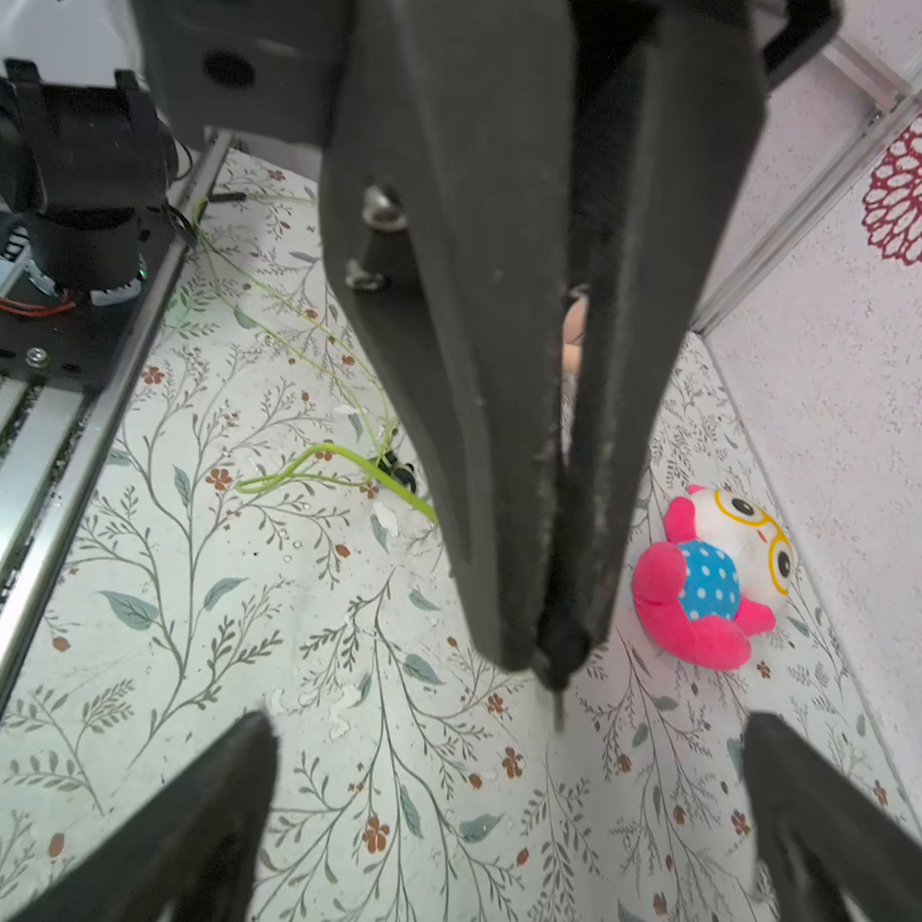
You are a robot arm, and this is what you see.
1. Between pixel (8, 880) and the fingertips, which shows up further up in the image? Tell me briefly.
The fingertips are further up in the image.
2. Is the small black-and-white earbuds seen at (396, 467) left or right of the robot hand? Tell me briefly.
Left.
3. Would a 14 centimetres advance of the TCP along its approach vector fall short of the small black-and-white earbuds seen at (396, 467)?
Yes.
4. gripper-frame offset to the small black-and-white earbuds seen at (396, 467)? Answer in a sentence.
Move the gripper 9.9 centimetres to the left, 11.3 centimetres down and 31.3 centimetres forward.
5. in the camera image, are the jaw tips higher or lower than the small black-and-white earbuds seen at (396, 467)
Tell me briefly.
In the camera image, the jaw tips appear lower than the small black-and-white earbuds seen at (396, 467).
